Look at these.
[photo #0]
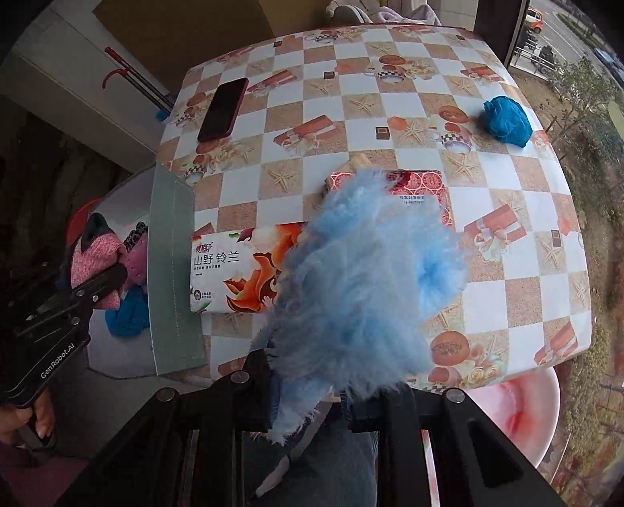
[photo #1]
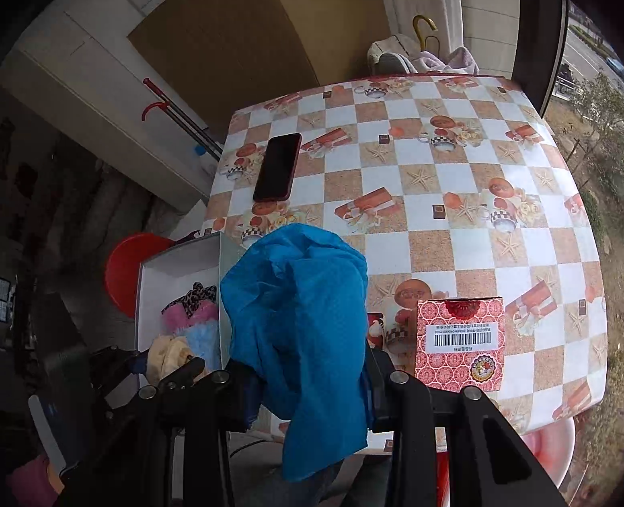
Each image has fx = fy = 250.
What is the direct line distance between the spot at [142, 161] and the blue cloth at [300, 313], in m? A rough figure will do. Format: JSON {"answer_m": 1.20}
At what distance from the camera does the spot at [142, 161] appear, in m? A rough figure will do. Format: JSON {"answer_m": 0.88}
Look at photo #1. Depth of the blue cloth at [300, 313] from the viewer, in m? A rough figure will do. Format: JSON {"answer_m": 0.08}
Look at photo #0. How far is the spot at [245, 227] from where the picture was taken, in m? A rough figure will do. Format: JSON {"answer_m": 0.34}
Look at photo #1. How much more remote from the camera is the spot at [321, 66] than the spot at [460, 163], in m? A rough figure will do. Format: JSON {"answer_m": 0.27}
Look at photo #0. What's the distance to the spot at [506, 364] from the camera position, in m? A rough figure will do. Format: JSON {"answer_m": 0.22}
